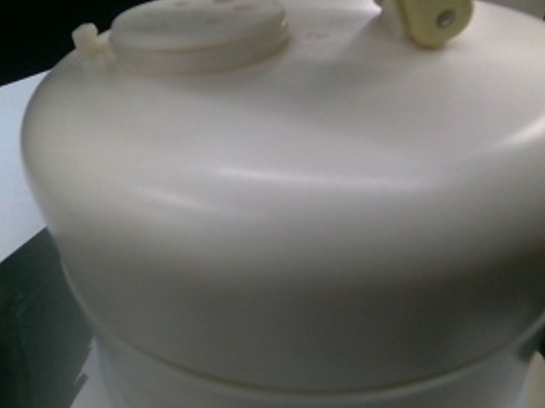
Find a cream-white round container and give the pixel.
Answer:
[316, 190]

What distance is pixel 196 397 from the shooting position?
0.059 m

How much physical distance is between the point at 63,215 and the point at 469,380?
2.39 inches

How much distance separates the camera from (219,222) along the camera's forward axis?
4.5 centimetres

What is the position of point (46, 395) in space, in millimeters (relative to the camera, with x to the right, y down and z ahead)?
(-38, 32, 68)

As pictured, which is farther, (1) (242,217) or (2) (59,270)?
(2) (59,270)

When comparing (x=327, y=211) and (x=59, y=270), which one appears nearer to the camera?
(x=327, y=211)

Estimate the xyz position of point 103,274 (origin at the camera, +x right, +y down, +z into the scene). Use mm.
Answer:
(-22, 9, 53)

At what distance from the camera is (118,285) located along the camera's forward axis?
0.052m

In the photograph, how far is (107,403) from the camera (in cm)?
12.8

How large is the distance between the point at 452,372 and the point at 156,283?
0.041 metres

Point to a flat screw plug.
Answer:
[198, 29]

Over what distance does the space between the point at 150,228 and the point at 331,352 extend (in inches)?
1.03

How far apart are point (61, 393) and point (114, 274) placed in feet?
0.121

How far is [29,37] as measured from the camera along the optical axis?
0.690 m

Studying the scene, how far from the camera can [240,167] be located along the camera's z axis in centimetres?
4.8

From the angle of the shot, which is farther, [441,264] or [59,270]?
[59,270]

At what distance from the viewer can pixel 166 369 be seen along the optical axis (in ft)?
0.189

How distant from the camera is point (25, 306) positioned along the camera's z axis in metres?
0.060
